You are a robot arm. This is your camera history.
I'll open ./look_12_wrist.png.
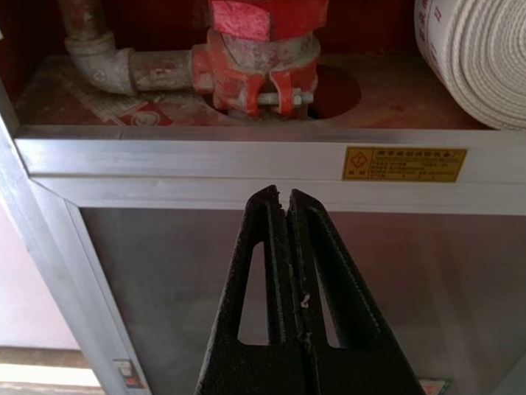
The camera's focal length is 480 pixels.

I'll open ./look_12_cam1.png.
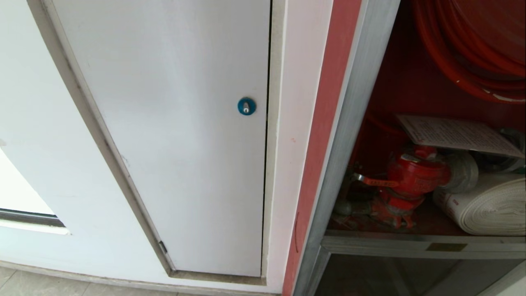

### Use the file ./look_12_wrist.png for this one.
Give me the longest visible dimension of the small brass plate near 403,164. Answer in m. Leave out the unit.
0.090

